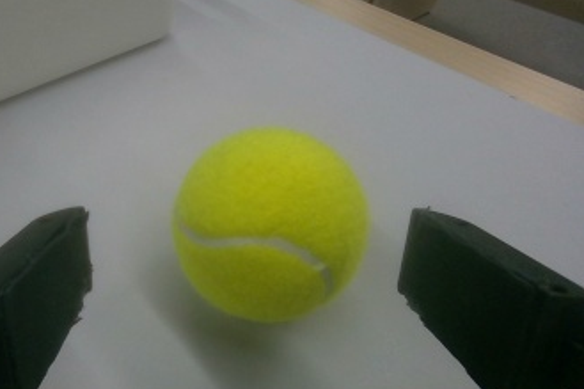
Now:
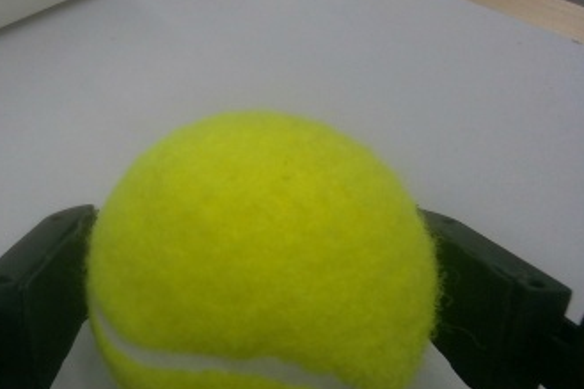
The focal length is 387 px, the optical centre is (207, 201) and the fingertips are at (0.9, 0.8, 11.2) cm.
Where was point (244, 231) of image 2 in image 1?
[267, 179]
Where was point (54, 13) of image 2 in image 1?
[118, 59]
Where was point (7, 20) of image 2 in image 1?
[86, 64]
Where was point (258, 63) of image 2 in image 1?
[273, 100]
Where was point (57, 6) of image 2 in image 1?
[121, 54]
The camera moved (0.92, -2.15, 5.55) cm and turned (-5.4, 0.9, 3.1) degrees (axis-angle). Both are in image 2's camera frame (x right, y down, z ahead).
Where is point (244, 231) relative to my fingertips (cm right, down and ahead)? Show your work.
Same point in image 1: (267, 179)
Lens distortion: small
With the camera's turn undone = (267, 179) rotated by (5.4, -0.9, -3.1) degrees = (259, 139)
Disparity in y = 139 − 231 = -92 px
Pixels from centre = 139 − 201 = -62 px
Depth = (focal length × move down − pixels from centre × move ahead) / disparity = (387 × (-2.15) − (-62) × 5.55) / (-92) = (-832.05 − (-344.1)) / (-92) = -487.95 / (-92) = 5.3 cm
Right of the camera = (x − centre x) × depth / focal length = (244 − 207) × 5.3 / 387 = 0.5 cm
Down from the camera = (y − centre y) × depth / focal length = (231 − 201) × 5.3 / 387 = 0.4 cm
Offset = (right, down, depth) − fingertips = (0.5, 0.4, 5.3) − (0.9, 0.8, 11.2) = (-0.4, -0.4, -5.9) cm
If I closed now, would that point be between the fingertips? no
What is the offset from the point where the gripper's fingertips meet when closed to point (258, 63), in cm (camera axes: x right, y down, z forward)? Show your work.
Same point in image 1: (273, 100)
Lens distortion: small
With the camera's turn undone = (273, 100) rotated by (5.4, -0.9, -3.1) degrees = (262, 57)
Disparity in y = 57 − 63 = -6 px, too small to triangulate
Depth by eye ≈ 17.6 cm
Right of the camera = (x − centre x) × depth / focal length = (258 − 207) × 17.6 / 387 = 2.3 cm
Down from the camera = (y − centre y) × depth / focal length = (63 − 201) × 17.6 / 387 = -6.3 cm
Offset = (right, down, depth) − fingertips = (2.3, -6.3, 17.6) − (0.9, 0.8, 11.2) = (1.4, -7.1, 6.4) cm
If I closed now, would that point be between the fingertips? no
